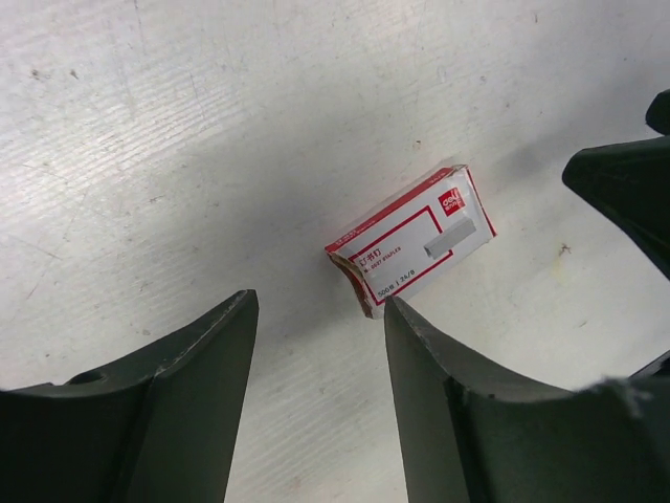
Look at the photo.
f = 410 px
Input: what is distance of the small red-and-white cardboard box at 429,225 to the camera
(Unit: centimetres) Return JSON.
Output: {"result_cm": 17.7}
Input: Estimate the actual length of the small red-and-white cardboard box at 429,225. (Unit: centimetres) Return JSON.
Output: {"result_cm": 6.7}
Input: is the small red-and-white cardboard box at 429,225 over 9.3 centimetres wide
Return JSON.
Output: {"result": false}
